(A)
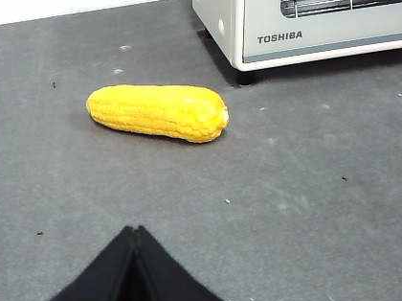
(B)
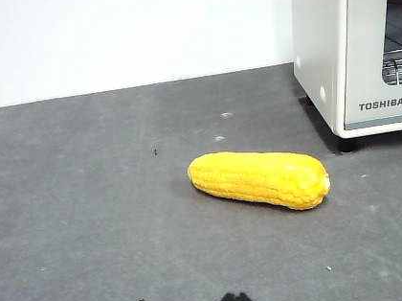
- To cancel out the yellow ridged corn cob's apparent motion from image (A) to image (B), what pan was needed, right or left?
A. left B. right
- B
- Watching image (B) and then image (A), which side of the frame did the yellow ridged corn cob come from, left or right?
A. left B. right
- B
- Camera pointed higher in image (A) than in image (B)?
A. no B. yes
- A
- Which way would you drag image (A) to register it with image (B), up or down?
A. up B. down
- B
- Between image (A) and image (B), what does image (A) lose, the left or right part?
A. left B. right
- A
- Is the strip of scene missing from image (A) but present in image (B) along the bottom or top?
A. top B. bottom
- A
